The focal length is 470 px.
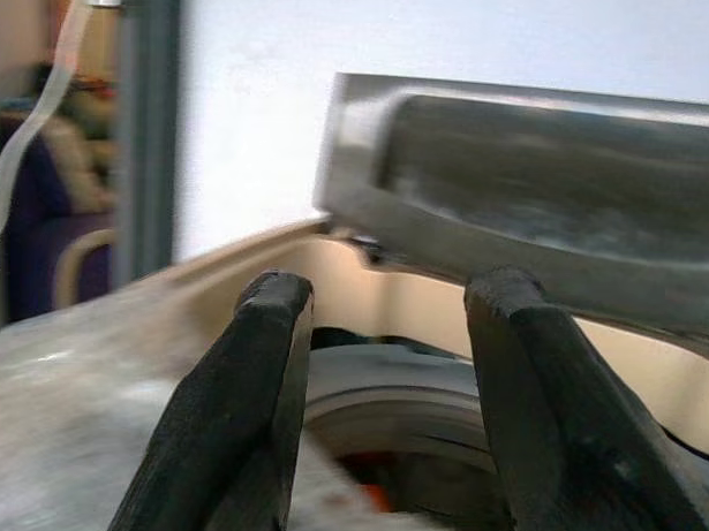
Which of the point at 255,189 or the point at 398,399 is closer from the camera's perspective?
the point at 398,399

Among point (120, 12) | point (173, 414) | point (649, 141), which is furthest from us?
point (120, 12)

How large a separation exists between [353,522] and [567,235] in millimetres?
332

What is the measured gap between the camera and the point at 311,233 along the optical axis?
441mm

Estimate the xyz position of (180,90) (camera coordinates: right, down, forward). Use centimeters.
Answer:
(-26.2, -26.4, 69.2)

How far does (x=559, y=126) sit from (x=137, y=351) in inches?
13.83

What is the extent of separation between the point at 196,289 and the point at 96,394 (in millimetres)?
129

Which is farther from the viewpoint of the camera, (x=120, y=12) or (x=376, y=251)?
(x=120, y=12)

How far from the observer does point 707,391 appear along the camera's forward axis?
13.95 inches

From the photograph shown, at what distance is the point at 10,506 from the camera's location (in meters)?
0.127

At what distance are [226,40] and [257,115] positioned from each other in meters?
0.110

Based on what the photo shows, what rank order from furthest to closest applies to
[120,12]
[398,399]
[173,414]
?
[120,12]
[398,399]
[173,414]

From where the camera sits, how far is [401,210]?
0.435m

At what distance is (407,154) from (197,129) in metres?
0.433

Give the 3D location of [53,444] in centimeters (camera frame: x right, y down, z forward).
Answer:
(-9.2, 5.5, 14.3)

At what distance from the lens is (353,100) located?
1.429 ft

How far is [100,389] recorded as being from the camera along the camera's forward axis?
0.544 feet

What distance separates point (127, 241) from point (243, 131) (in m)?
0.263

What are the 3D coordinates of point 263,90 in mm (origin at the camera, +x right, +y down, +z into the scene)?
(-131, -251, 661)

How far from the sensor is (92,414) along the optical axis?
0.154 metres

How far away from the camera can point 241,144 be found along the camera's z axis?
2.311 feet

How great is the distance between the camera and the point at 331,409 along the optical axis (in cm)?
43.5

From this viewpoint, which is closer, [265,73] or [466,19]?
[466,19]
